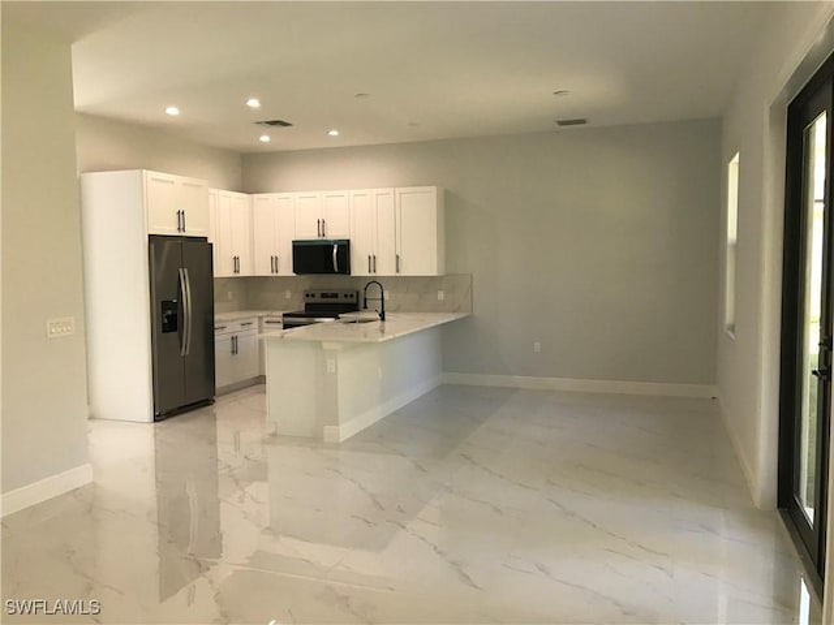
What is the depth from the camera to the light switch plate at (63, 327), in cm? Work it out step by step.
Edge pixels: (46, 329), (76, 325)
True span across the line of sight: about 19.5 cm
Span in pixels = sqrt((76 - 46)^2 + (329 - 325)^2) = 30 px
Focal length: about 660 px
Distance from the camera = focal length * true span / span in pixels = 660 * 19.5 / 30 = 429.0 cm
